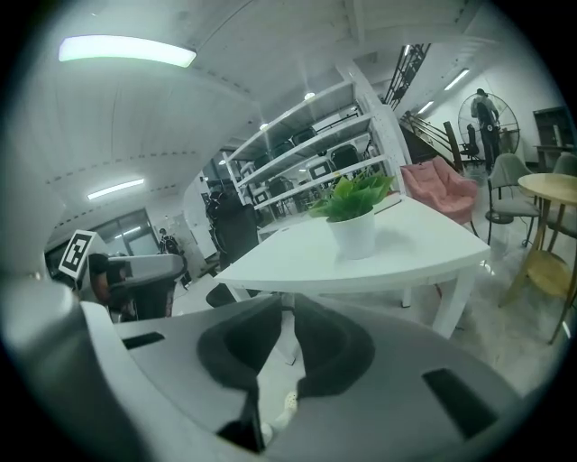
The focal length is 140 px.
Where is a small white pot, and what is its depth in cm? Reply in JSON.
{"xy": [353, 235], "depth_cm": 24.9}
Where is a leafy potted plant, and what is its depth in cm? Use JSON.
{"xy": [347, 207], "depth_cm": 25.7}
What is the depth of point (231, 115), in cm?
197.7
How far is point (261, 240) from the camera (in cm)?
205.2
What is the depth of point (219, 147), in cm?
265.7
